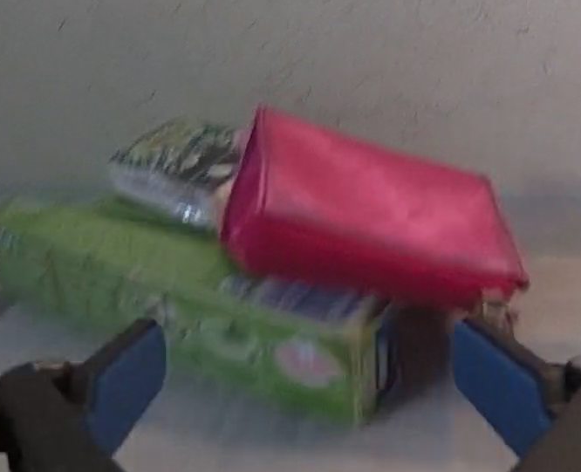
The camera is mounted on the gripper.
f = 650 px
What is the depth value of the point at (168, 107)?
Around 35.1 centimetres.
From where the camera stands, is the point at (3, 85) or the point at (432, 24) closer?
The point at (432, 24).
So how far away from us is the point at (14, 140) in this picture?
Around 38.6 centimetres.
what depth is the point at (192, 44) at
Around 32.6 centimetres.
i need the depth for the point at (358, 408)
Around 19.8 centimetres.
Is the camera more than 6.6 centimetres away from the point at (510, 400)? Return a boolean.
True
